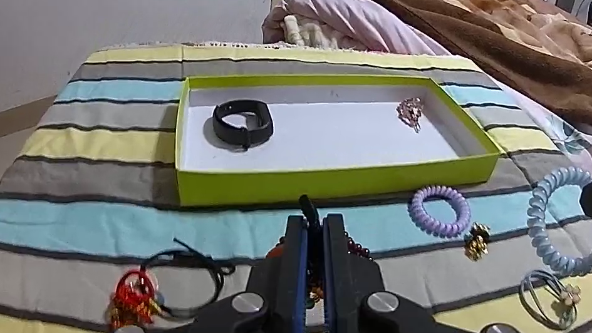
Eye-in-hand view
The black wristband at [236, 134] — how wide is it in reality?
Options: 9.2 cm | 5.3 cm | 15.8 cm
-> 5.3 cm
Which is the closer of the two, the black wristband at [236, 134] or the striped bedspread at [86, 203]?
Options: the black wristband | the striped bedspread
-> the striped bedspread
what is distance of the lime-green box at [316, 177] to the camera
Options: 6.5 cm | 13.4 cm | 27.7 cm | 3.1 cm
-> 27.7 cm
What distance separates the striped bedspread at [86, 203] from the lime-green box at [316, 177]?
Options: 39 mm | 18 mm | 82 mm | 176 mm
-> 176 mm
